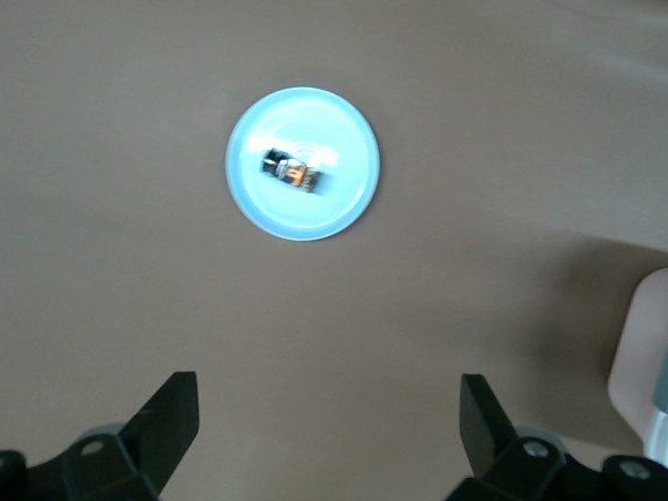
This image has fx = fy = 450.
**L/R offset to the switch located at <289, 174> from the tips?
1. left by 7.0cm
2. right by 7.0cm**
1. left by 7.0cm

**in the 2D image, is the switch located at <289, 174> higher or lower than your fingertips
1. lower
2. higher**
2. higher

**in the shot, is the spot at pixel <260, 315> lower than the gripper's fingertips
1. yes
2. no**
2. no

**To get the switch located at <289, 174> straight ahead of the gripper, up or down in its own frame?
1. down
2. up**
2. up

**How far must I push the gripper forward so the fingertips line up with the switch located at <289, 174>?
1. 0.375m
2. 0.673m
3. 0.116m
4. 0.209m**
1. 0.375m

